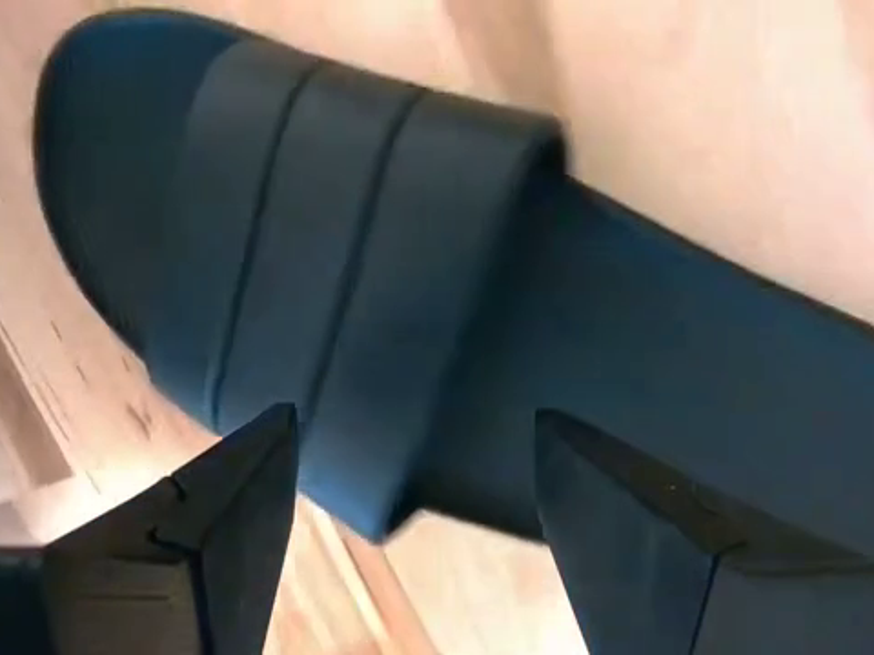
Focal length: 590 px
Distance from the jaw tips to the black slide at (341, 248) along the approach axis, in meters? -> Roughly 0.044 meters.
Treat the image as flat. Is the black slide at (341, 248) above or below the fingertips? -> The black slide at (341, 248) appears above the fingertips in the image.
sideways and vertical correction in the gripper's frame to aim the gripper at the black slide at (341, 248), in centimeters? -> Move the gripper 1.8 centimeters to the left and 2.6 centimeters up.
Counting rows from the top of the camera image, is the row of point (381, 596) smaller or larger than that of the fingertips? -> The row number is larger for point (381, 596).
